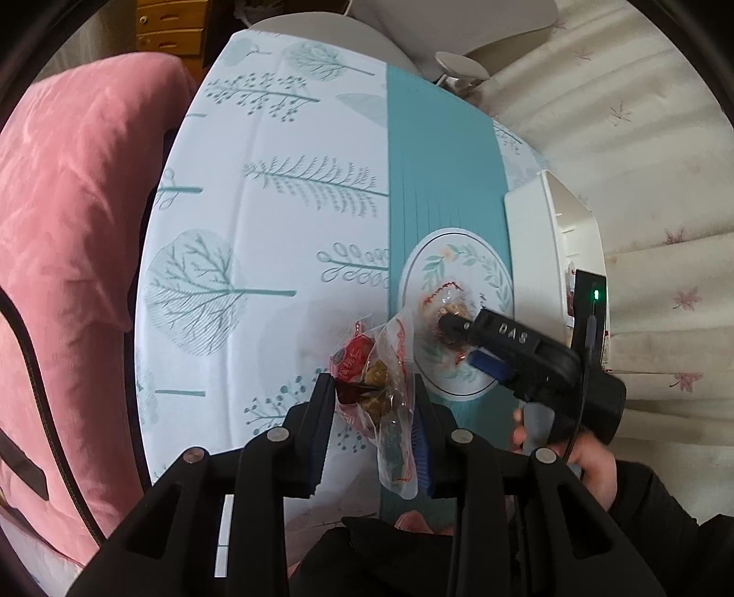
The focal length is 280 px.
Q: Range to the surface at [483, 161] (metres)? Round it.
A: about 0.36 metres
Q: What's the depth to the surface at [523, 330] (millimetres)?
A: about 169 millimetres
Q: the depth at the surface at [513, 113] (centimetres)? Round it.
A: about 47 centimetres
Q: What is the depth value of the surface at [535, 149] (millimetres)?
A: about 481 millimetres
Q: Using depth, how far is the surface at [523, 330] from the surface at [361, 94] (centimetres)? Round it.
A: about 32 centimetres
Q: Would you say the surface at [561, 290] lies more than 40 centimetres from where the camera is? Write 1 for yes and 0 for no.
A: 0
